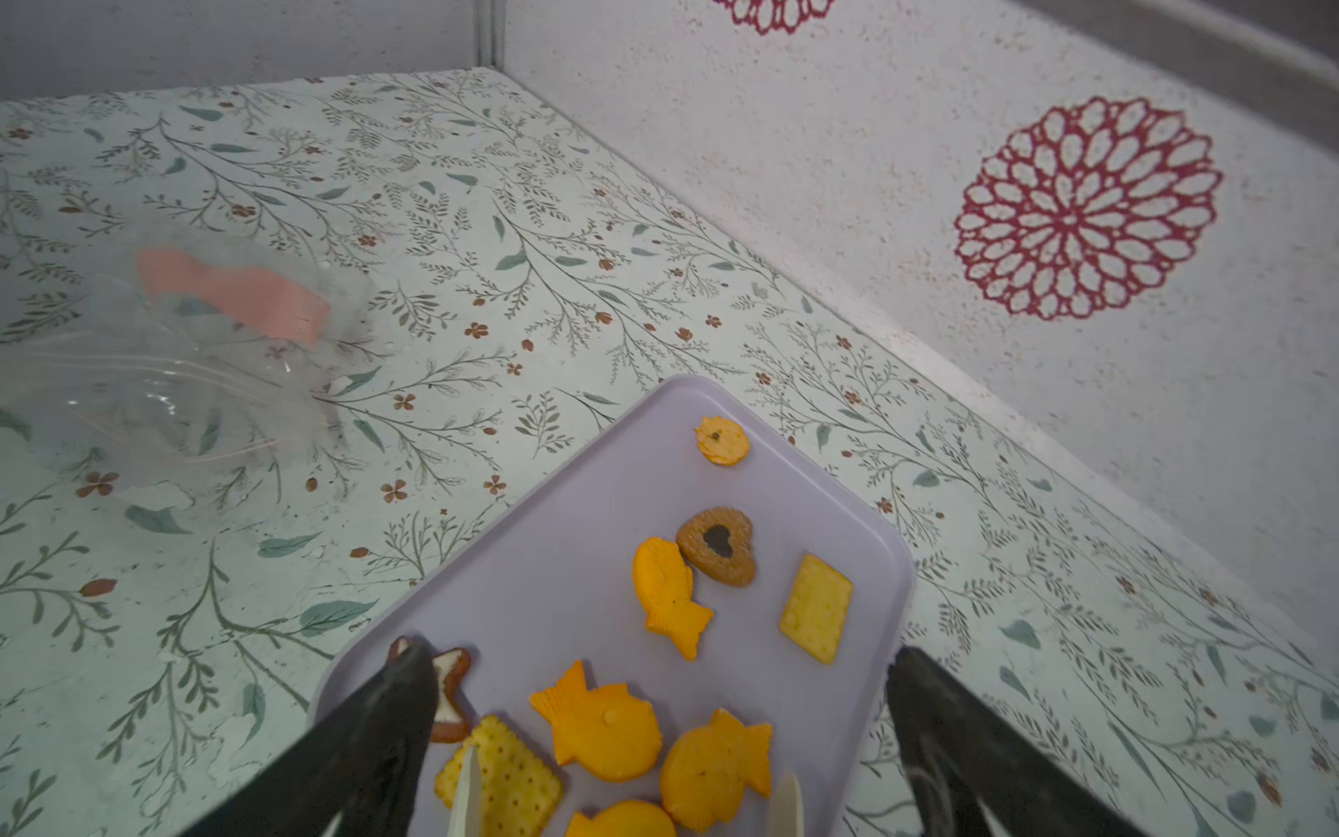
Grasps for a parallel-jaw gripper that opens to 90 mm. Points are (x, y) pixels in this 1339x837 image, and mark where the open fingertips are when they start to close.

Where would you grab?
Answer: [[684, 423], [754, 469]]

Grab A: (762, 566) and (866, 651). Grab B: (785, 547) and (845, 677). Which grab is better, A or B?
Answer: A

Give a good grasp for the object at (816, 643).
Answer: [[773, 582], [852, 637]]

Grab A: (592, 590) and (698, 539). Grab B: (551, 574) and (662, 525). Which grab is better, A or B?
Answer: A

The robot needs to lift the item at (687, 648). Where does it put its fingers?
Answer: [[620, 602], [702, 589]]

